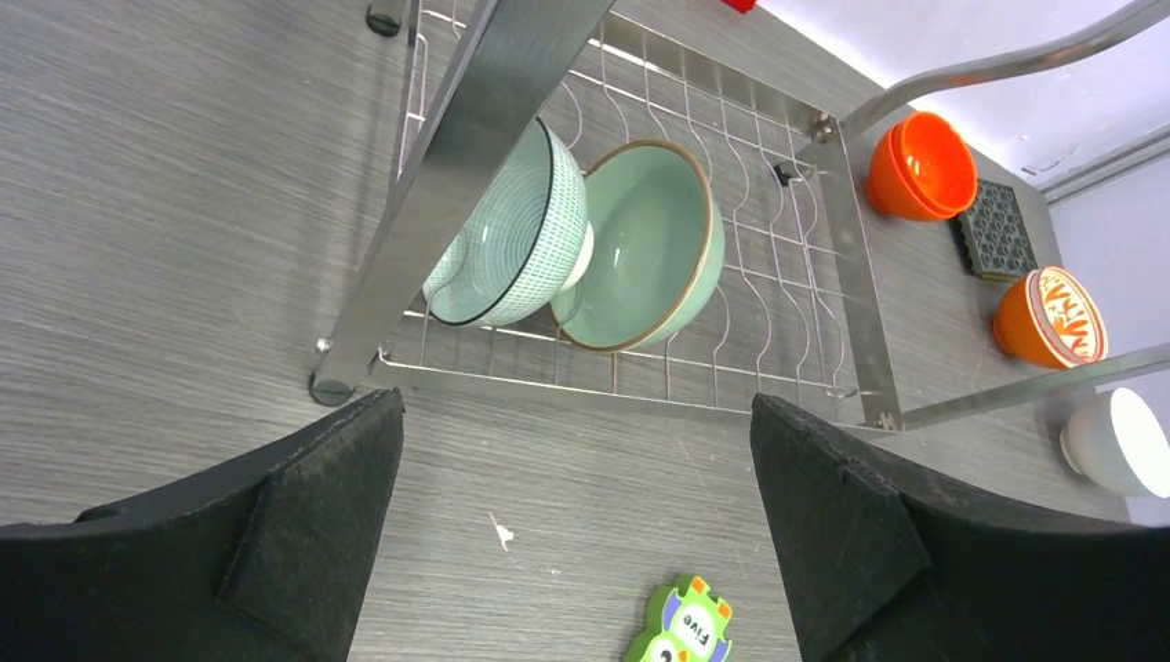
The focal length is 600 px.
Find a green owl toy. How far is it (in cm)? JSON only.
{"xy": [689, 617], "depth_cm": 35.7}
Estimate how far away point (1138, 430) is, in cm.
63.7
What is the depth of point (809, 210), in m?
0.584
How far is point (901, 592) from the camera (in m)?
0.078
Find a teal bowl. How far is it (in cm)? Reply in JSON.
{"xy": [639, 295], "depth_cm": 32.5}
